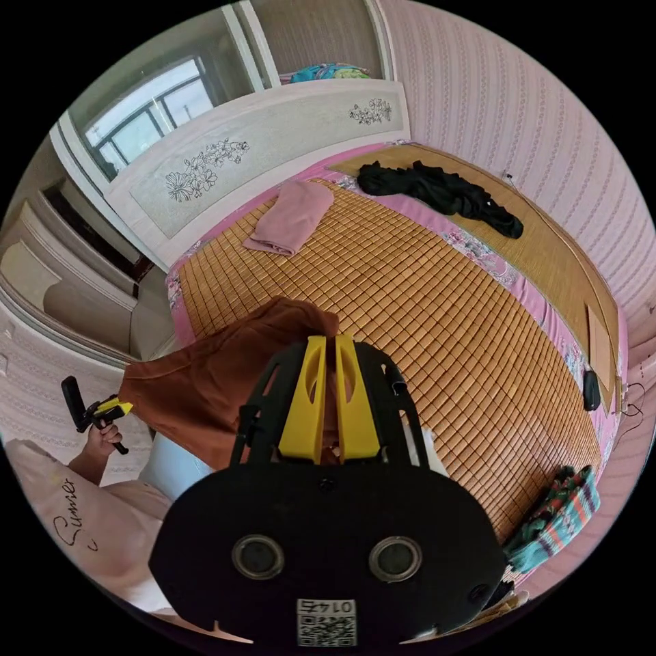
- the spot at pixel column 448, row 412 camera depth (metres): 0.25
- the spot at pixel column 454, row 380 depth from viewpoint (metres): 0.27
- the spot at pixel column 465, row 393 camera distance (metres): 0.25
